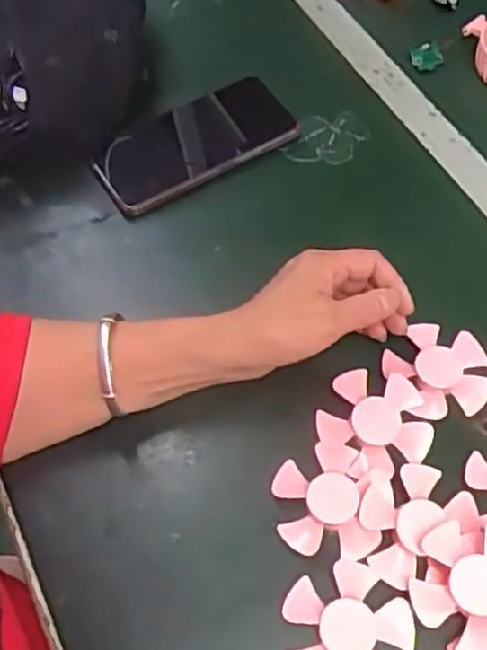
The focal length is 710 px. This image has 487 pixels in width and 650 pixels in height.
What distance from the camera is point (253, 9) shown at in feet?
2.194

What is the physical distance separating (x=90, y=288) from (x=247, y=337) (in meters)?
0.157

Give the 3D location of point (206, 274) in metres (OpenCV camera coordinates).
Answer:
(-0.028, -0.038, 0.537)

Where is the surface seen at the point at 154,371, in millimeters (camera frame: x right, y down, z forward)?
(-54, 28, 438)

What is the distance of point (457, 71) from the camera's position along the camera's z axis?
64.4 centimetres

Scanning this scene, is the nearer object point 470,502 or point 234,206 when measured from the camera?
point 470,502

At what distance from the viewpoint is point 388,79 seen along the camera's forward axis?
24.60 inches

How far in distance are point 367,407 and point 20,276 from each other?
0.894 feet

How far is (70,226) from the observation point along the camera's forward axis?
0.553m

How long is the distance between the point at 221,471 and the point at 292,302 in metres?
0.116

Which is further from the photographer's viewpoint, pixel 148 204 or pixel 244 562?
pixel 148 204

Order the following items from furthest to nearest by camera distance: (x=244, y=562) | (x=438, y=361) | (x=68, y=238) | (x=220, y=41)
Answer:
(x=220, y=41), (x=68, y=238), (x=438, y=361), (x=244, y=562)

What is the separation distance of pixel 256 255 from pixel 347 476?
18.8 centimetres

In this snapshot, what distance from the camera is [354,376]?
18.23 inches

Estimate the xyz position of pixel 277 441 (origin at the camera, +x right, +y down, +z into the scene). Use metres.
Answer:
(0.022, 0.074, 0.454)

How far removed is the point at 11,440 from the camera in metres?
0.440

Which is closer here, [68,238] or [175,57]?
[68,238]

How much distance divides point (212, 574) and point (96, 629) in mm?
71

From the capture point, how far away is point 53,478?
453 mm

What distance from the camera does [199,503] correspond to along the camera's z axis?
0.445 m

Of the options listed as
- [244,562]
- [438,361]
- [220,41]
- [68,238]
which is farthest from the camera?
[220,41]

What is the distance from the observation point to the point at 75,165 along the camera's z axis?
573 millimetres

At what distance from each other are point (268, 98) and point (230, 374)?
0.860 ft
